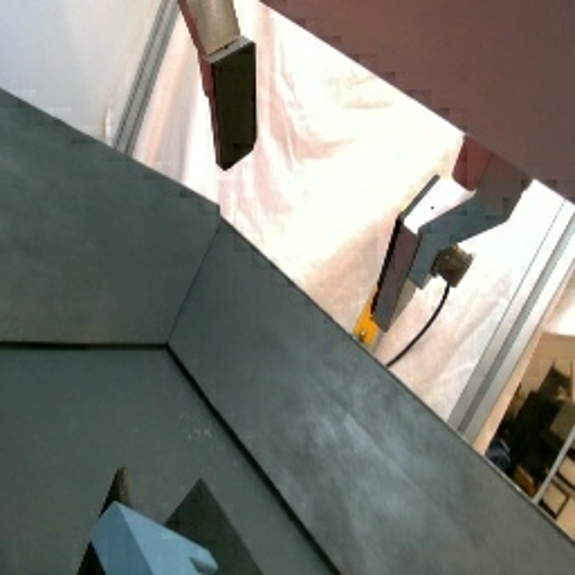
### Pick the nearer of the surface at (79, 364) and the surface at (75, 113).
surface at (79, 364)

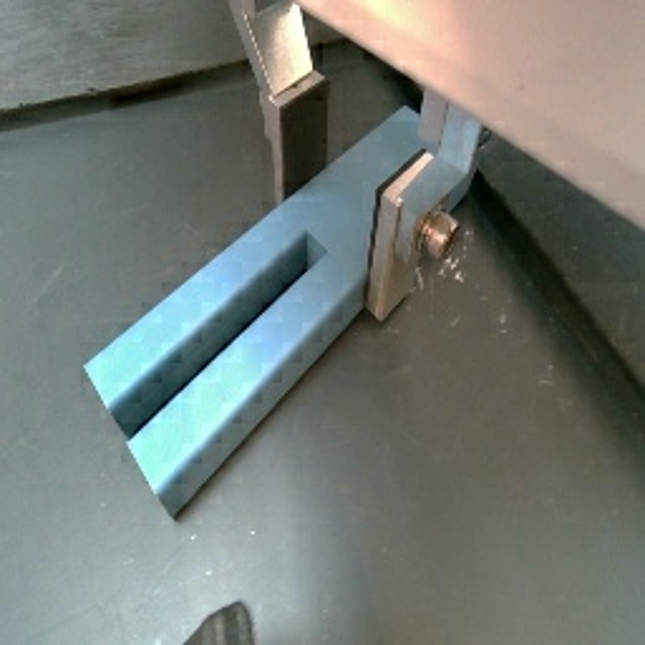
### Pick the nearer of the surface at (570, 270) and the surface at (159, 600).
surface at (159, 600)

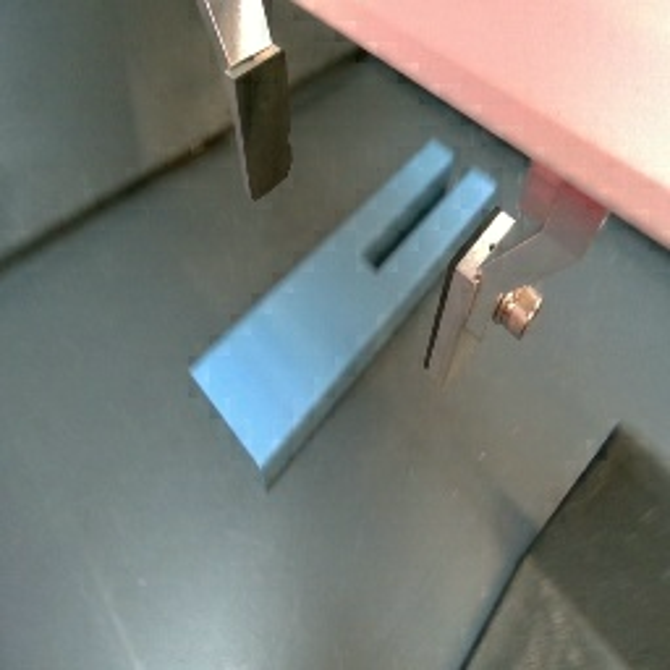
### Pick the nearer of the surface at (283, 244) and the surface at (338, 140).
surface at (283, 244)

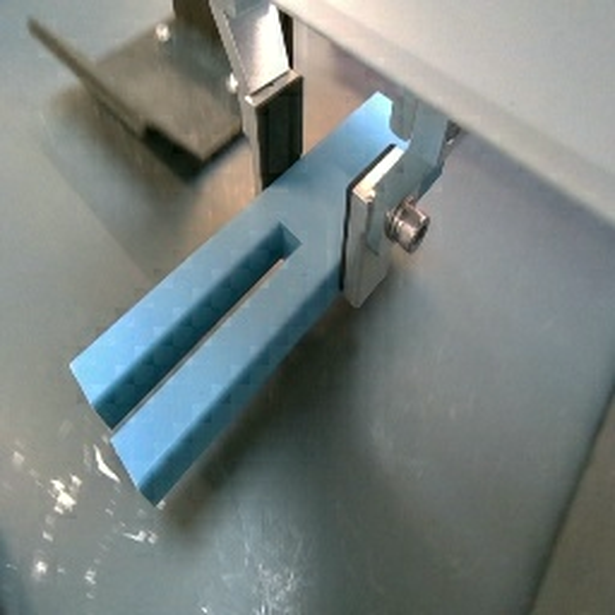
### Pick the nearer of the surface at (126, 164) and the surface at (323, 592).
surface at (323, 592)

